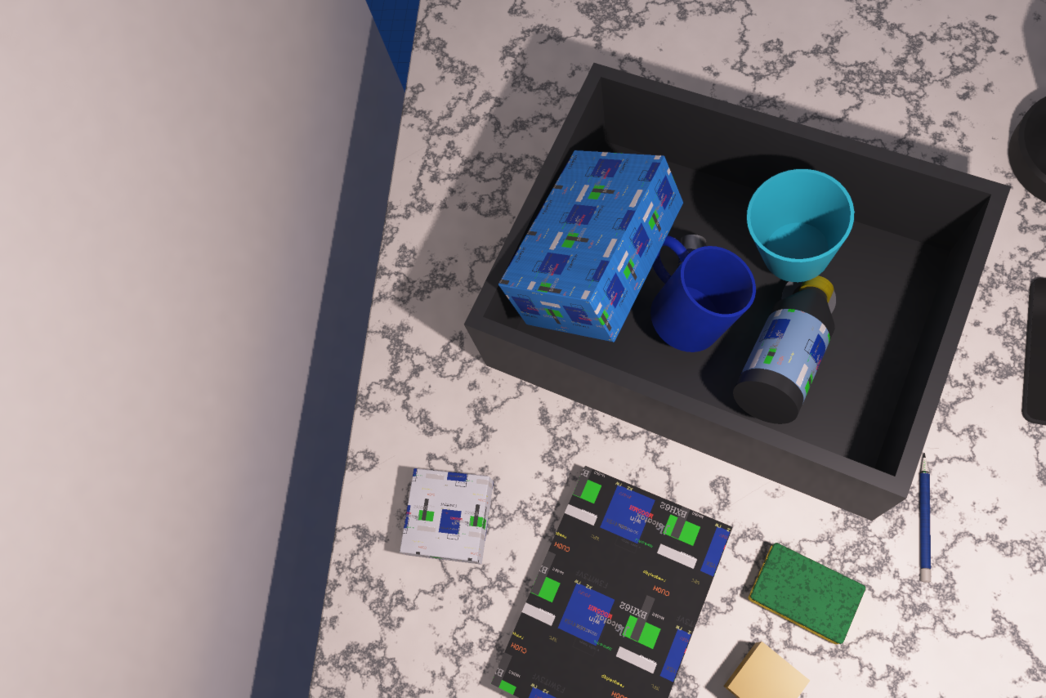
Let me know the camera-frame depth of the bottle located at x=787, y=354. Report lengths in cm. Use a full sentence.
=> From the viewpoint of this photo, the bottle located at x=787, y=354 is 79.5 centimeters away.
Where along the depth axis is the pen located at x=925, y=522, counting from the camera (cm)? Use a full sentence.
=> The photo places the pen located at x=925, y=522 at a depth of 81.3 centimeters.
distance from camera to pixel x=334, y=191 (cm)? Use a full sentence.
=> The distance from the camera to pixel x=334, y=191 comes out to 112.8 centimeters.
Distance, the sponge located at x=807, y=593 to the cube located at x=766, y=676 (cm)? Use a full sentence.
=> Taking depth into account, the sponge located at x=807, y=593 and the cube located at x=766, y=676 are 8.4 centimeters apart.
